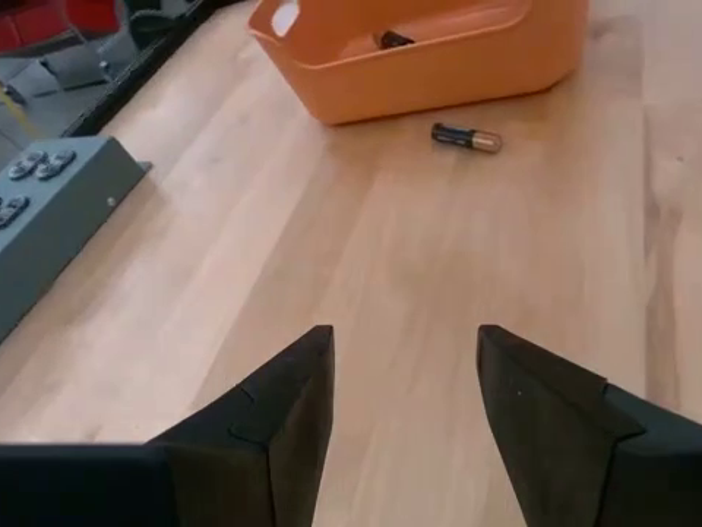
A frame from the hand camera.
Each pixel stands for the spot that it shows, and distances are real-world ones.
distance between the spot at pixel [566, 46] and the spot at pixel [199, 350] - 25.3 centimetres.
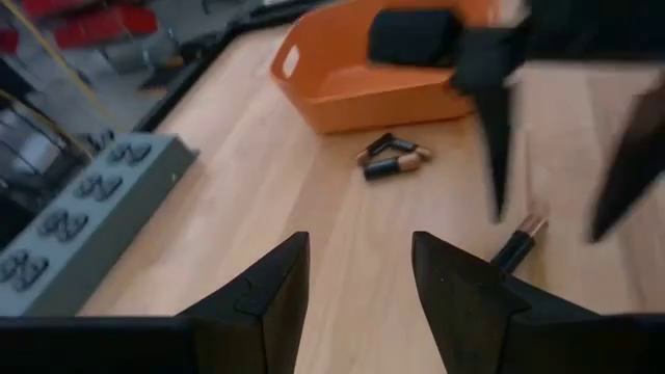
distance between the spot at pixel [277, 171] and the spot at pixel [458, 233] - 18.7 centimetres.
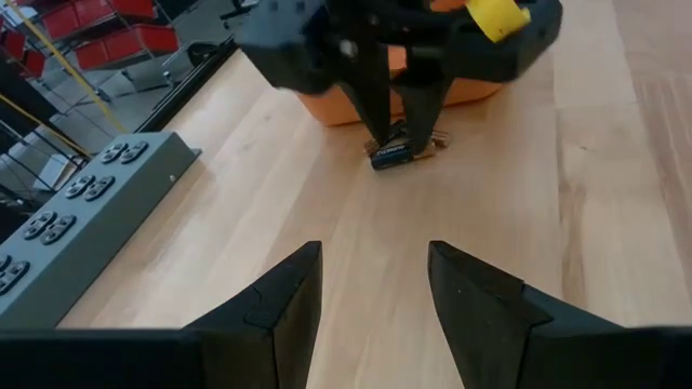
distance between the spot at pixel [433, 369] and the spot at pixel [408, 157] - 14.7 centimetres.
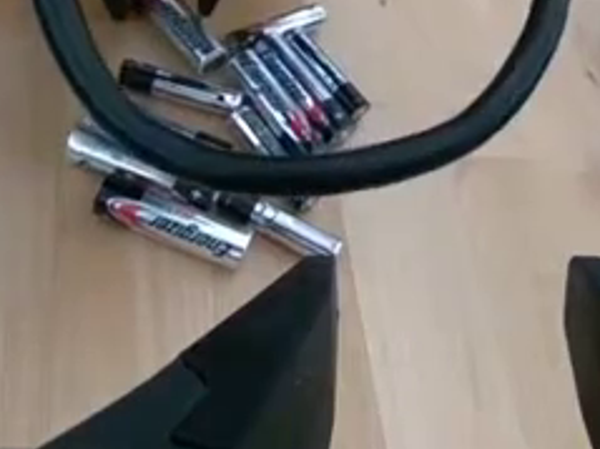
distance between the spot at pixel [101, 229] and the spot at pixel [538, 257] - 15.3 centimetres.
